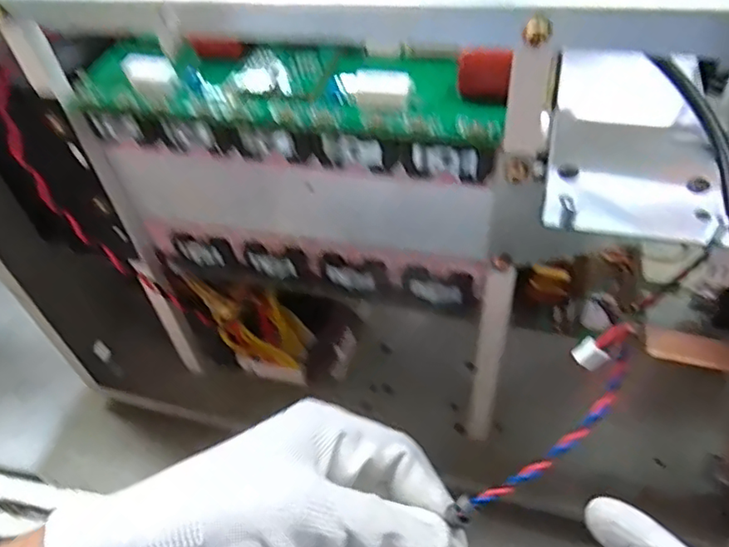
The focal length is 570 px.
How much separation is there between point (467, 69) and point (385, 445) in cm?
15.8

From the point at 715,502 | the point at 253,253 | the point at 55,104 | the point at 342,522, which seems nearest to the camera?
the point at 342,522

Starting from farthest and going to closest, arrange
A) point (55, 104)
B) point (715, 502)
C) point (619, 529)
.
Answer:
point (715, 502) > point (55, 104) > point (619, 529)

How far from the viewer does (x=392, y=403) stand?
438 mm

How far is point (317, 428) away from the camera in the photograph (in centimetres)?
23.7

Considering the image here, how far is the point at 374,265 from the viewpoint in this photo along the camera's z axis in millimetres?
306

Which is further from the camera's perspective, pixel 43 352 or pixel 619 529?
pixel 43 352

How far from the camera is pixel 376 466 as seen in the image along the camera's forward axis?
239 millimetres

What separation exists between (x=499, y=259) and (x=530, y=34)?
0.353 feet

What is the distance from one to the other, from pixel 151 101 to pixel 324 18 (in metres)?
0.10

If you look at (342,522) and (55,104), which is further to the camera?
(55,104)

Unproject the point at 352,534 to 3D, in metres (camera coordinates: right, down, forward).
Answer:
(-0.005, 0.095, 0.208)

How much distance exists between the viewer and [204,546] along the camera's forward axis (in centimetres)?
20.2

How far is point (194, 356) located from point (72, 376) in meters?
0.11

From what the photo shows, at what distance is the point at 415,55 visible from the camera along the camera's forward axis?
0.27m

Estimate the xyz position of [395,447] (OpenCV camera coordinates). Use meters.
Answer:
(0.013, 0.073, 0.241)

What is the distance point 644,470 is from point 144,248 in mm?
345

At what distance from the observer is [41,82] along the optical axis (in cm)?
26.5

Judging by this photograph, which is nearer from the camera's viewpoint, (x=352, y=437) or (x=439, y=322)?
(x=352, y=437)

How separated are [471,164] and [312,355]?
0.23 m

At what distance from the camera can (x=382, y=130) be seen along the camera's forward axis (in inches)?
9.35

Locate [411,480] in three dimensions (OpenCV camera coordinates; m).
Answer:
(0.019, 0.086, 0.239)

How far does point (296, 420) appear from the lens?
23.8 centimetres
